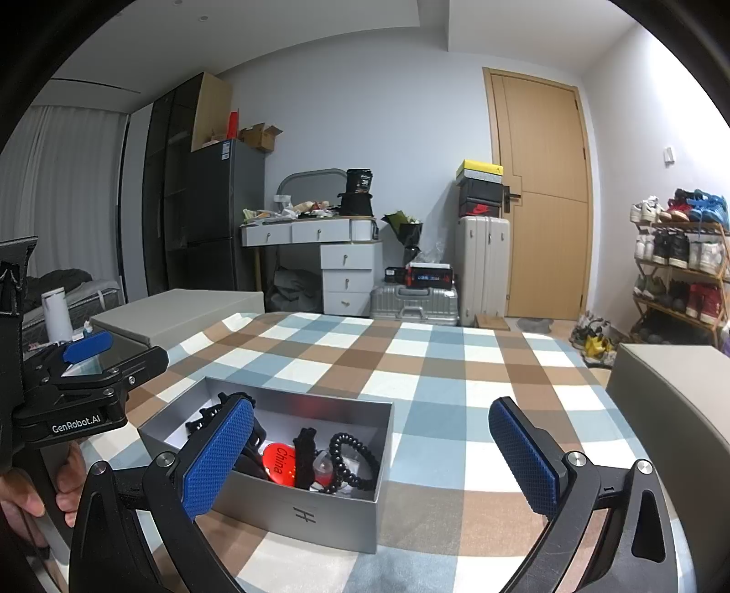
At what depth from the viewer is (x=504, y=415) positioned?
0.091m

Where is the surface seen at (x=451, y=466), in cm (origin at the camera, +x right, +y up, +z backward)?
(6.8, -13.0, -21.1)

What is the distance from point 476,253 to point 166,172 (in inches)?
104.46

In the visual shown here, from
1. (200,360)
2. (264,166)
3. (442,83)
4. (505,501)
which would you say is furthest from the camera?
(264,166)

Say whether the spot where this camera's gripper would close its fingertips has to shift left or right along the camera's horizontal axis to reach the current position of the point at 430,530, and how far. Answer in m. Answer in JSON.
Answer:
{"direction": "right", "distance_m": 0.039}

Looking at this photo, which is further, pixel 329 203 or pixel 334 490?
pixel 329 203

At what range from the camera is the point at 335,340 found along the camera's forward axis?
0.501 m

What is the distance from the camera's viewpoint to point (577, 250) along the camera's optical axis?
1808mm

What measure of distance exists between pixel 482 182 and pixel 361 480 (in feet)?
5.756

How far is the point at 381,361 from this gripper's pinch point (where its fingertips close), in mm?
291

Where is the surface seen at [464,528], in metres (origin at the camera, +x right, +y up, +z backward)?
(0.064, -0.149, -0.148)

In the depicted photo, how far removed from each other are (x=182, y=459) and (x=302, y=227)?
1.785 meters

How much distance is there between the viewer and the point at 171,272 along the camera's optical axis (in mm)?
2049

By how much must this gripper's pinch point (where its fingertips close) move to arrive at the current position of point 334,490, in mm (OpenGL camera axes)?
(-30, -93, -49)

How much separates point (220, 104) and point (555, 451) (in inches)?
121.79

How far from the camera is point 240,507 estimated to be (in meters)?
0.136

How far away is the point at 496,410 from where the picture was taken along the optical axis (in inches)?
3.84

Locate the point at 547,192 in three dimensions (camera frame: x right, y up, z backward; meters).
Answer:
(1.366, 0.969, -1.742)

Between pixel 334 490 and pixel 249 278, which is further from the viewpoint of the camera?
pixel 249 278

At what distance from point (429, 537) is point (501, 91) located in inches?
103.70

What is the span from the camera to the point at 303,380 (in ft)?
1.187

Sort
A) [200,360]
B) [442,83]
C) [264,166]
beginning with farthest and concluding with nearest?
[264,166] > [442,83] > [200,360]

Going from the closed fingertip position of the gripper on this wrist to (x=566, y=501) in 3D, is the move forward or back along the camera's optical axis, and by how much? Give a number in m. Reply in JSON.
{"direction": "back", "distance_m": 0.084}

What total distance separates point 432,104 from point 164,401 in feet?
7.857

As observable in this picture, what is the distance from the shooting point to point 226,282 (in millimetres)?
1886

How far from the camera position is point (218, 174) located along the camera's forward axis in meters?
1.655

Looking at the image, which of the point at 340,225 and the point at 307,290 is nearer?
the point at 340,225
